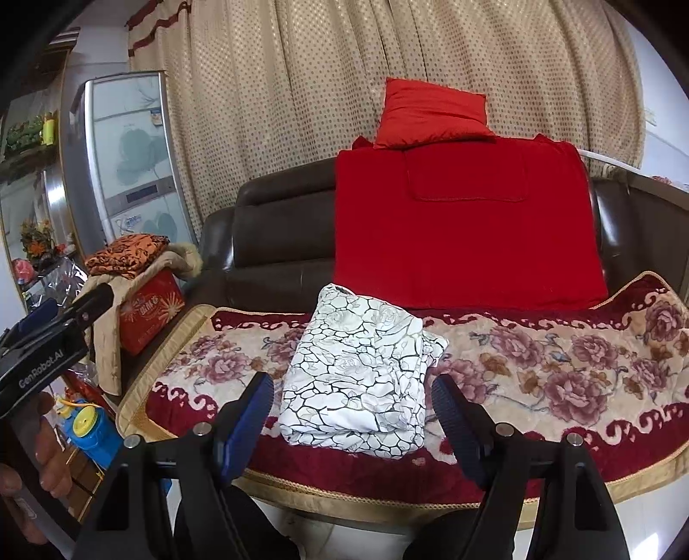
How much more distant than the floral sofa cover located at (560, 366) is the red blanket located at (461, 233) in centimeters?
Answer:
~25.8 cm
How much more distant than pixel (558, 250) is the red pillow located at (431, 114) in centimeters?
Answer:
~10.9 cm
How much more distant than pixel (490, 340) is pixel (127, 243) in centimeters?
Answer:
~17.3 cm
